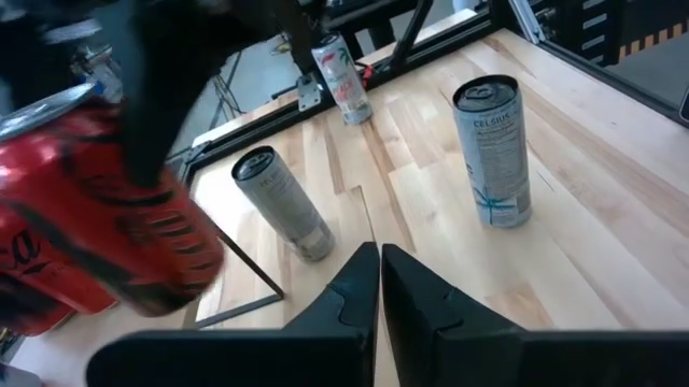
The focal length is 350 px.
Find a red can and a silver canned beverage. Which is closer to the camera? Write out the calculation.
Red can: at (132, 231), depth ~ 17.5 cm
Silver canned beverage: at (331, 53), depth ~ 55.9 cm
Compare the depths: 17.5 < 55.9
Closer to the camera: red can
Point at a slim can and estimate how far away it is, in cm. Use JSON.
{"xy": [32, 261], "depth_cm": 25.5}
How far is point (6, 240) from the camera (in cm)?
24.3
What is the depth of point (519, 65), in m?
0.580
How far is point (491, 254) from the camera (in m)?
0.363
